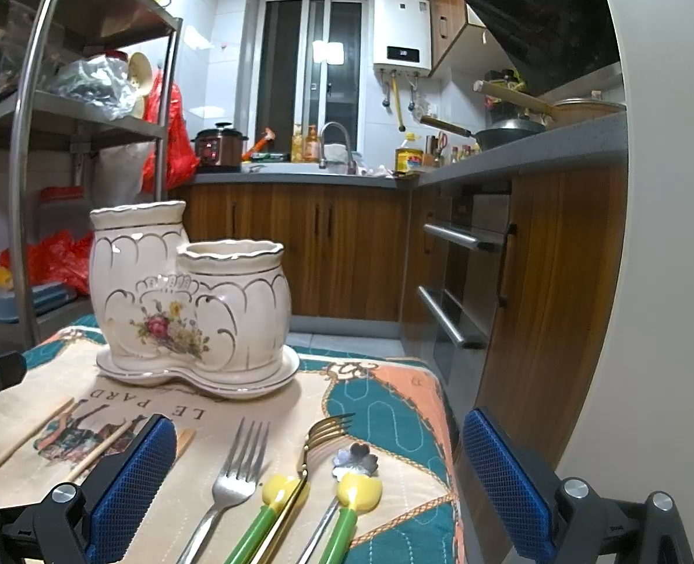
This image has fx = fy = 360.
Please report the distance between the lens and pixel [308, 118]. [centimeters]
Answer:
221.3 centimeters
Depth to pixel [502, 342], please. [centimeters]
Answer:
60.2 centimeters
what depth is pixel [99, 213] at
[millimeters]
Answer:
220 millimeters
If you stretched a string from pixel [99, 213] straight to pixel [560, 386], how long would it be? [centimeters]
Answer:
53.1 centimeters
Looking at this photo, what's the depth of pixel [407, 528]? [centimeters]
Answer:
14.9 centimeters
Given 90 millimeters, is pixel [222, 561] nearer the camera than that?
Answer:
no
